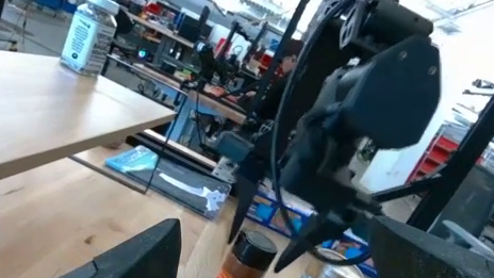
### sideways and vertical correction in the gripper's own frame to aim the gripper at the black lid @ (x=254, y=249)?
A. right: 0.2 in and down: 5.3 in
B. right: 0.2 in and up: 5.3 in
A.

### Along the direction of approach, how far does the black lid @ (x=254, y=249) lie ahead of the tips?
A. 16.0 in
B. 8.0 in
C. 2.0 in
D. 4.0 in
B.

